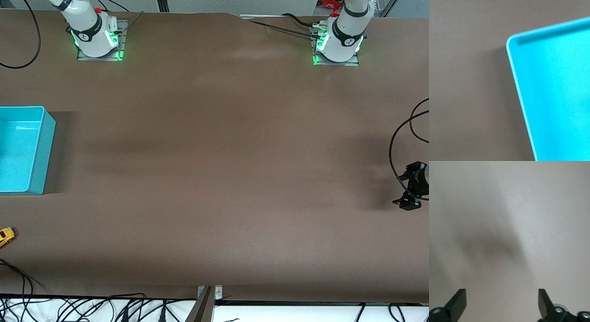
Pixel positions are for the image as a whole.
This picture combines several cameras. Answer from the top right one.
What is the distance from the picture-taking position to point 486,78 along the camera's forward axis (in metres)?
0.494

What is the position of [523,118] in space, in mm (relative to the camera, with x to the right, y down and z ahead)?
(29, 76, 503)

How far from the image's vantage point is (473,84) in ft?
1.636

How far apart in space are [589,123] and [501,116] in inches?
6.86

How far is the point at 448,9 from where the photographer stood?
18.78 inches

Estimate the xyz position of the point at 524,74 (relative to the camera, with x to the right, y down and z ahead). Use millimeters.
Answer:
(28, -12, 466)

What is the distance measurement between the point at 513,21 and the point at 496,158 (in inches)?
10.91

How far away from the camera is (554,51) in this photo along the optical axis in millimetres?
470

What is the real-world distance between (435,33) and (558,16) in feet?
0.762

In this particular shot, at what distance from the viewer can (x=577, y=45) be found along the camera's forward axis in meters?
0.463

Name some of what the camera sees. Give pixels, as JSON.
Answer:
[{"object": "bin", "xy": [586, 23]}]

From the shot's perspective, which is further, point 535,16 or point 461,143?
point 461,143

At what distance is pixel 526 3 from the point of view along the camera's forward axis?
0.460 metres

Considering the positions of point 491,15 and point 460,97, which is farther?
point 460,97

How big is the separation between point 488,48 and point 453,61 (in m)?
0.072

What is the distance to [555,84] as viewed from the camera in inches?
18.94

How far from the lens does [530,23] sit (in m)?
0.466
